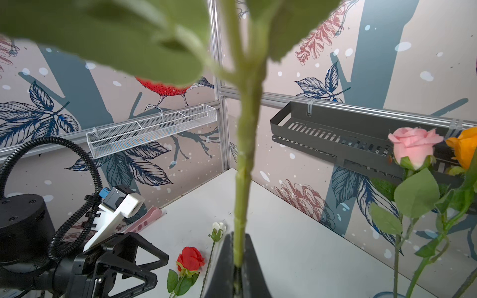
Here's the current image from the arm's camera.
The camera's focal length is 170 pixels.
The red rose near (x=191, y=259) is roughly 0.070 m across.
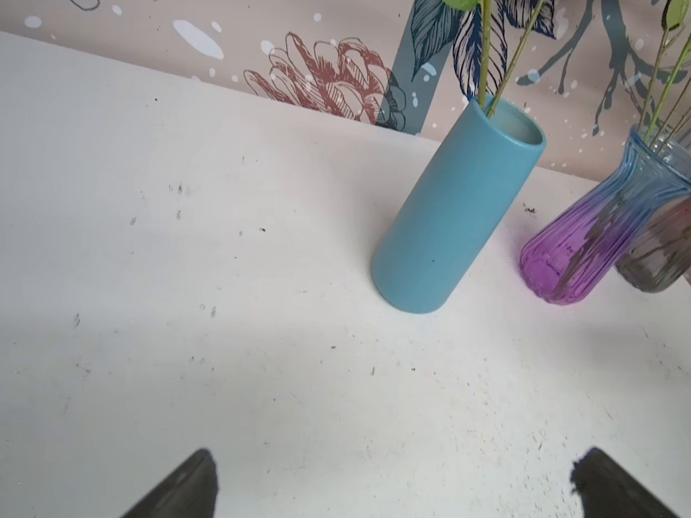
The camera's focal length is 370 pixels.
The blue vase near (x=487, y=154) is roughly 0.082 m across.
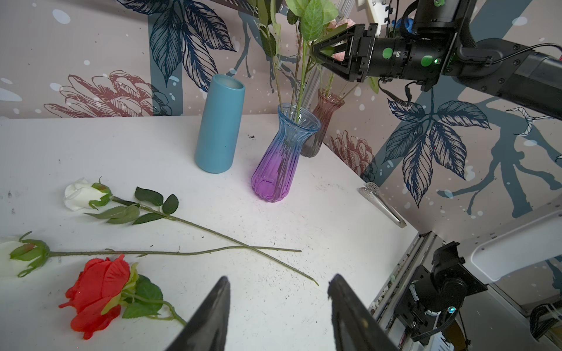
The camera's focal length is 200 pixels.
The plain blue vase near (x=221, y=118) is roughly 0.085 m across.
